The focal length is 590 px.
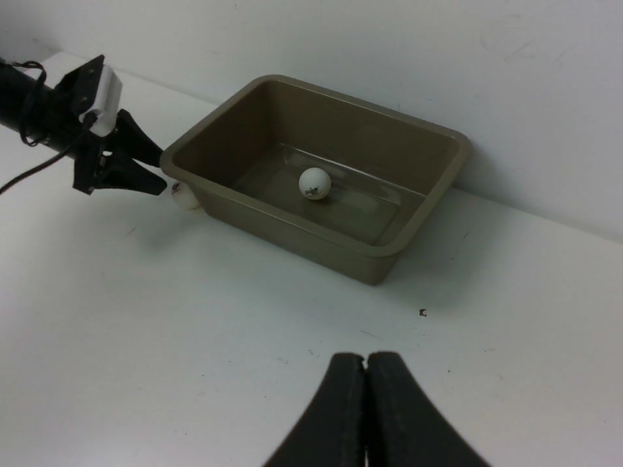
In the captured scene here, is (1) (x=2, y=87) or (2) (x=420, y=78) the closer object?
(1) (x=2, y=87)

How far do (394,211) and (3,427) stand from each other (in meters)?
0.473

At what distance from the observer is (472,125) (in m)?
0.691

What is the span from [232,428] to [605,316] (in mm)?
404

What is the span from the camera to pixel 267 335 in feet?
2.012

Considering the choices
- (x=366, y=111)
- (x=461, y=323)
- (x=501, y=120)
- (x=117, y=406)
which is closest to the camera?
(x=117, y=406)

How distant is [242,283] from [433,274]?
217 mm

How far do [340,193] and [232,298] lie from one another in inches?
8.24

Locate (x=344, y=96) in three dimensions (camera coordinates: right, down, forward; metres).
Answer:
(0.042, -0.173, 0.745)

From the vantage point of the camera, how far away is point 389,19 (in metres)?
0.656

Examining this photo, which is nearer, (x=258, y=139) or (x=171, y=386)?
(x=171, y=386)

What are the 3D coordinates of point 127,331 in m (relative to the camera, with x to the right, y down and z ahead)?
(-0.190, 0.102, 0.624)

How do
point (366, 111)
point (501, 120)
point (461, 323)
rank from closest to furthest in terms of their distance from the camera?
1. point (461, 323)
2. point (501, 120)
3. point (366, 111)

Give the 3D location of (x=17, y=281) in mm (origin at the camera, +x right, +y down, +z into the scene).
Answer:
(-324, 54, 675)

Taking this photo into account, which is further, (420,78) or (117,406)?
(420,78)

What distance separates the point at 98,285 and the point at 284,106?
326 millimetres

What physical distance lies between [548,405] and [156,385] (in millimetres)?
375

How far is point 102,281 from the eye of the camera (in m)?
0.671

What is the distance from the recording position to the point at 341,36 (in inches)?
27.73

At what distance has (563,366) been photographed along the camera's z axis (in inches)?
22.58

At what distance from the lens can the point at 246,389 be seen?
0.570 metres

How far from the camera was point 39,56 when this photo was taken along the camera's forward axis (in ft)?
3.556

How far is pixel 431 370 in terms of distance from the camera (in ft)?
1.892
